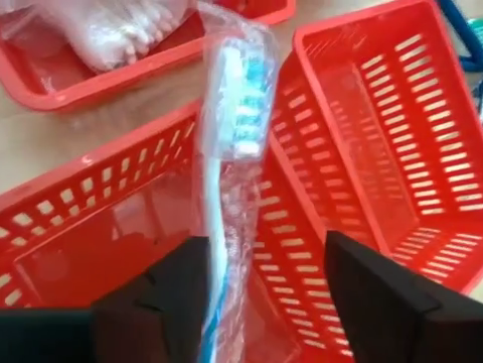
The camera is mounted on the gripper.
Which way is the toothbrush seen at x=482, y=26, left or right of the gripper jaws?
Right.
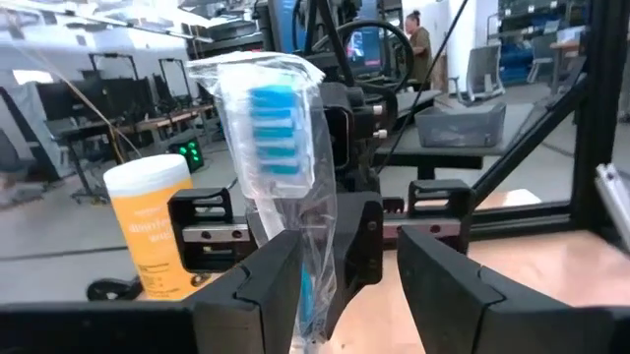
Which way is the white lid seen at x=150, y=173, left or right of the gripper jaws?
Left.
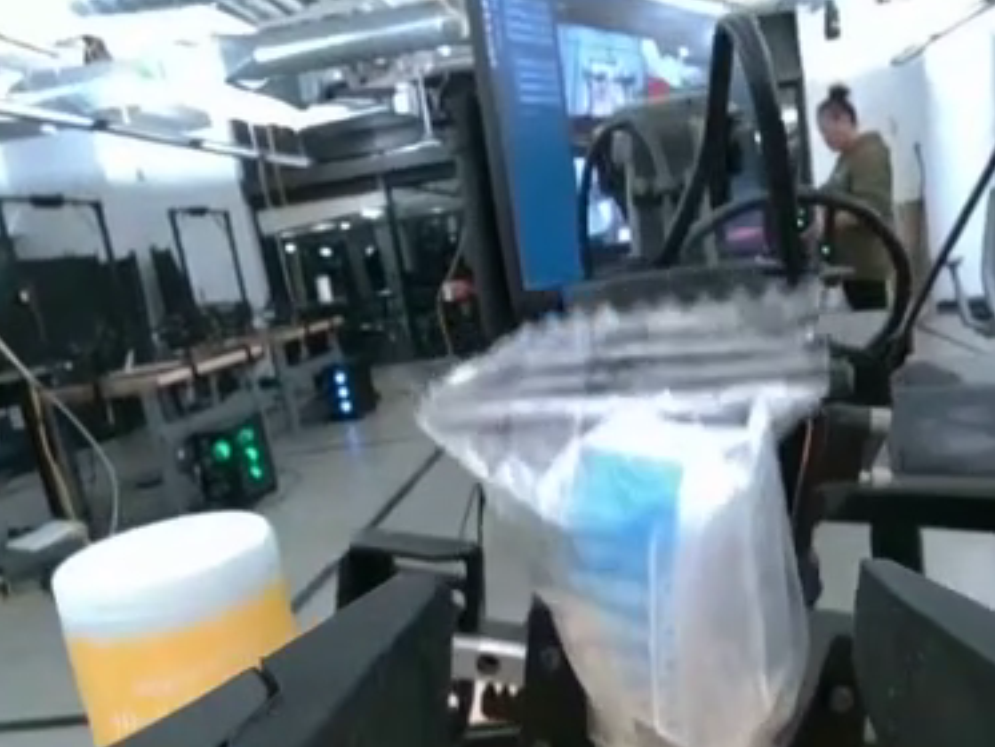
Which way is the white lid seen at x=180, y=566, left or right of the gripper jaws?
Left.
